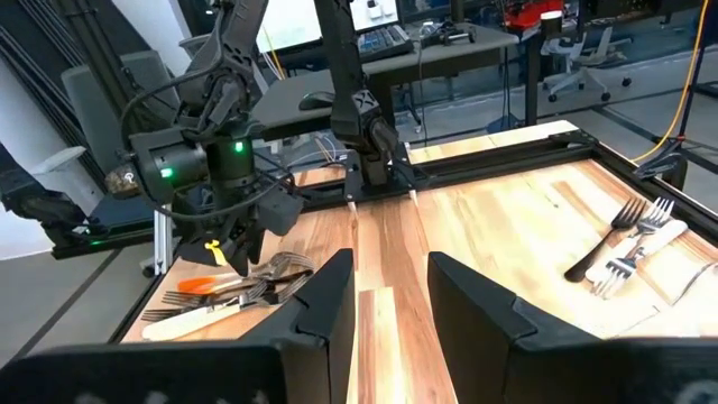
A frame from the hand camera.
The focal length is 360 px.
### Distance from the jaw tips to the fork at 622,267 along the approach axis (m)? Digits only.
0.243

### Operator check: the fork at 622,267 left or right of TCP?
right

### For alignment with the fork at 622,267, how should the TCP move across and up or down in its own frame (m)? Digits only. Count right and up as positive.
0.265, -0.147

